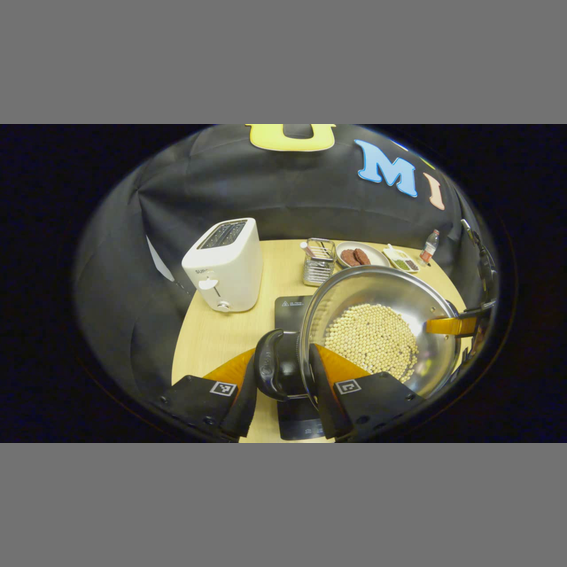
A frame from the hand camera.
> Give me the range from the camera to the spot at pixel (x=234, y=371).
0.091 m.
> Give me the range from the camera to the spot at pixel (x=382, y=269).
0.194 m.
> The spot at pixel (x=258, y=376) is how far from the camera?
0.093 m.
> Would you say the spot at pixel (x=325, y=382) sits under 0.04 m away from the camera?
Nope.
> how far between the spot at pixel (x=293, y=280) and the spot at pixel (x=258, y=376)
0.243 m.
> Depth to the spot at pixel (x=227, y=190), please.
0.340 m.
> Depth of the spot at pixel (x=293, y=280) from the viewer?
0.312 m.
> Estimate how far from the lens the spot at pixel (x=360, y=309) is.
0.213 m.
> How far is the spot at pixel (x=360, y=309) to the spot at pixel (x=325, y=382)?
0.173 m.
